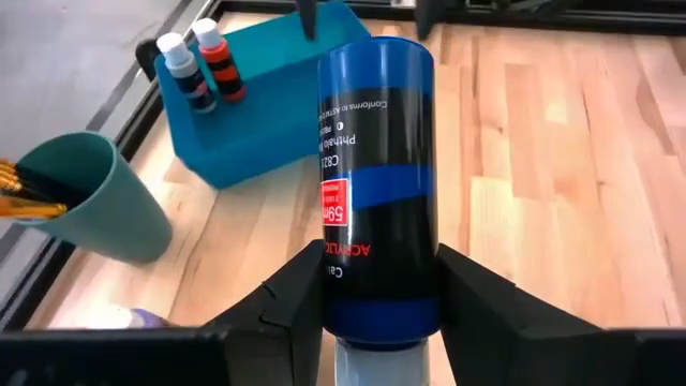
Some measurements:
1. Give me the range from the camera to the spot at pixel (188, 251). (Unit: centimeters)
35.6 centimeters
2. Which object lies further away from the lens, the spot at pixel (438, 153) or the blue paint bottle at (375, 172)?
the spot at pixel (438, 153)
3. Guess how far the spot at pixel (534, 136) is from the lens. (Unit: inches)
16.0 inches
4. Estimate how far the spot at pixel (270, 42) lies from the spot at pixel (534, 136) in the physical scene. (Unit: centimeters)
35.7 centimeters
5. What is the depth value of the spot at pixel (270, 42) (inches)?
18.3 inches
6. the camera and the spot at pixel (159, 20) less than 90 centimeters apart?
no
